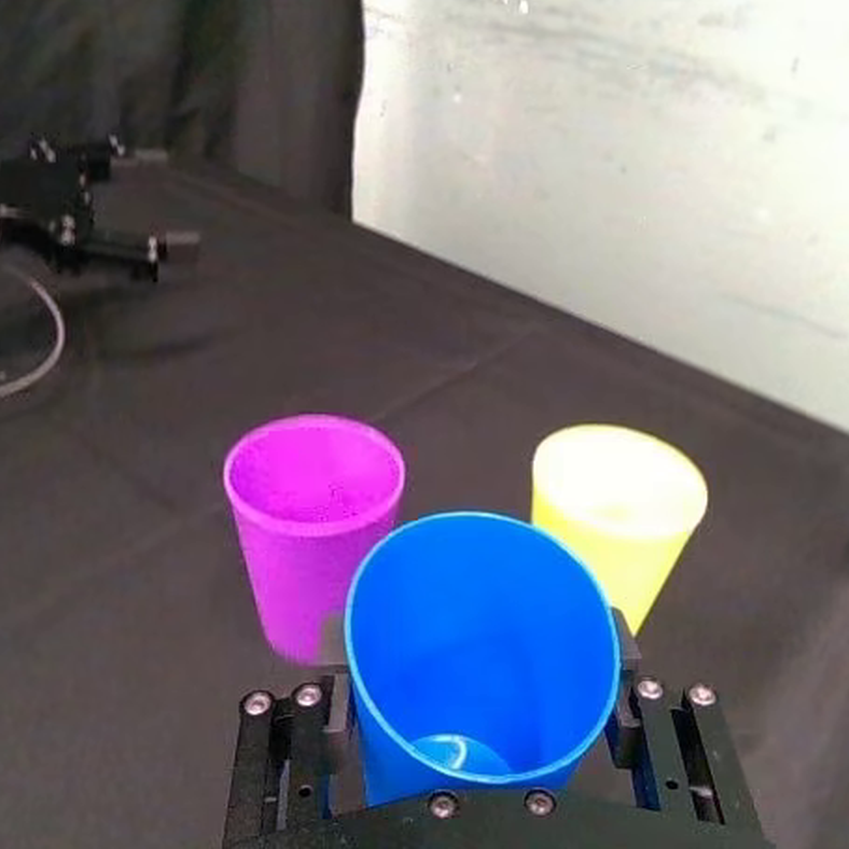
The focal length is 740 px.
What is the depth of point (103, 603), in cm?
30.4
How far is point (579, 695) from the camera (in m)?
0.17
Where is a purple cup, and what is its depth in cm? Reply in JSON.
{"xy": [312, 532], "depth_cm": 23.6}
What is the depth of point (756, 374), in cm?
76.1
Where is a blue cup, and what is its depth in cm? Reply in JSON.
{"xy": [474, 648], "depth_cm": 18.6}
